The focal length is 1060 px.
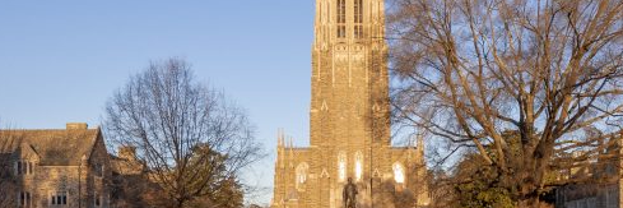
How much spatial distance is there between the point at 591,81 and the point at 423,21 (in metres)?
6.06

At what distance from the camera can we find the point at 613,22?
3523 centimetres

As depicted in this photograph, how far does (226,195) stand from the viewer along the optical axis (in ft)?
239

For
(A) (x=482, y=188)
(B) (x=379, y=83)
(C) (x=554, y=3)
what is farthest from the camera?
(A) (x=482, y=188)

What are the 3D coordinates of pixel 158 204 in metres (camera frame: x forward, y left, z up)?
(58.19, 8.27, -5.44)

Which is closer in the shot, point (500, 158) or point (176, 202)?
point (500, 158)

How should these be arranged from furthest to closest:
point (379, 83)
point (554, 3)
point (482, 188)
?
point (482, 188), point (379, 83), point (554, 3)

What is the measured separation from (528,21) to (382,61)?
5.44m

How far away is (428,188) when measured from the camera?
4111 cm

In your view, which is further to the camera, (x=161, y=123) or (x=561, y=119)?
(x=161, y=123)

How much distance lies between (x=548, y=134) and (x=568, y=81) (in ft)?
7.36

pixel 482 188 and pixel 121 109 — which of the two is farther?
pixel 482 188

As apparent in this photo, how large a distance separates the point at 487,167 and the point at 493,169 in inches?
15.8

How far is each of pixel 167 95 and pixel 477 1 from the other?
2548 centimetres

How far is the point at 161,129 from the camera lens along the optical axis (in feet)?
190

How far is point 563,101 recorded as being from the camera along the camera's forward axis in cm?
3587

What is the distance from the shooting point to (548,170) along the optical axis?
124 feet

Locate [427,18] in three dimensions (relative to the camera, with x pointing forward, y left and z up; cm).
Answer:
(3667, -403, 296)

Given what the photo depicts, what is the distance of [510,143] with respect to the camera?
41058 millimetres

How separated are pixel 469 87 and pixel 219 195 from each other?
40.1 metres

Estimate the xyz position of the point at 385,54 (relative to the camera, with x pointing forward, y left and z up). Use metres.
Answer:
(38.54, -2.69, 1.81)

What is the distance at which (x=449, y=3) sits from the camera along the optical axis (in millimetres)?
36626

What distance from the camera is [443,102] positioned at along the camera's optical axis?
121 ft
